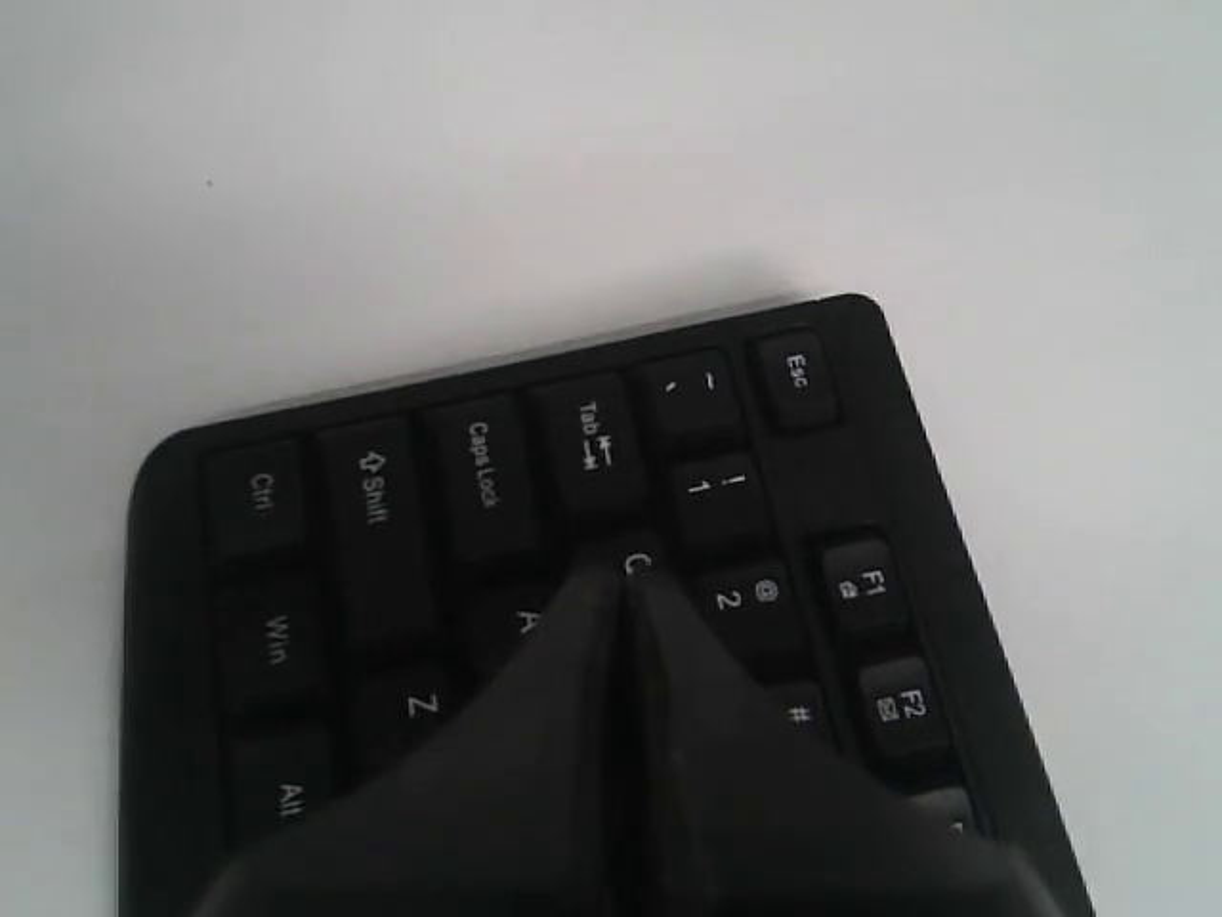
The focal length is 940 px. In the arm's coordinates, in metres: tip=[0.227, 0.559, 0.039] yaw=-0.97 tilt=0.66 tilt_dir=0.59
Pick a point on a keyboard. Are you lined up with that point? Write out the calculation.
Keyboard: pixel (346, 562)
Where the gripper would land, going straight down: (611, 694)
Offset right in the picture: about -0.044 m
Offset up in the picture: about 0.021 m
Picture right, in the arm's axes = (cos(yaw), sin(yaw)) = (cos(-0.97), sin(-0.97)) = (0.565, -0.825)
Picture up, in the arm's axes = (-sin(yaw), cos(yaw)) = (0.825, 0.565)
Move = offset right * picture right + offset up * picture up = -0.044 * (0.565, -0.825) + 0.021 * (0.825, 0.565) = (-0.008, 0.048) m
New position = tip + move = (0.227, 0.559) + (-0.008, 0.048) = (0.219, 0.607) m
Distance to move = sqrt((-0.008)^2 + 0.048^2) = 0.049 m
Lined up (within 0.02 m)? 0.049 >= 0.02, so no
